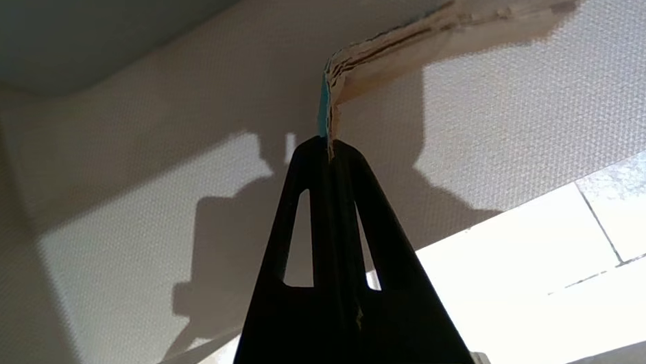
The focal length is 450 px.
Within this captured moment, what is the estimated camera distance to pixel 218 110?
6.57 inches

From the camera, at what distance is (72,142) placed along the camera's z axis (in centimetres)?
17.0

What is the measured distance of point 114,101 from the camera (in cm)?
17.1

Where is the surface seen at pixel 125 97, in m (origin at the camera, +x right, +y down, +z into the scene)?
(-0.078, -0.034, 0.170)

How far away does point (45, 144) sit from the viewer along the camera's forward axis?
0.563ft

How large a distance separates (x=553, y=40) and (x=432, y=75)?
44 millimetres

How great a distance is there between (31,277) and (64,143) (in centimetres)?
5.4

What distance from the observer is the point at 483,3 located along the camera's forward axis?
162 millimetres

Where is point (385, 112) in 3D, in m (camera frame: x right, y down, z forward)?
(0.023, -0.026, 0.166)

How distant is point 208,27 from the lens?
170mm

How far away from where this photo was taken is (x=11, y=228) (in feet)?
0.55

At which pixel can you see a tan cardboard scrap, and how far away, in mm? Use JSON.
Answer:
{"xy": [432, 40], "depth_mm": 161}

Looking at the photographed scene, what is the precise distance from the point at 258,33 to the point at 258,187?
59 millimetres

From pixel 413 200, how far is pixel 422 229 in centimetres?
1.1

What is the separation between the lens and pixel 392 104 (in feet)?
0.55
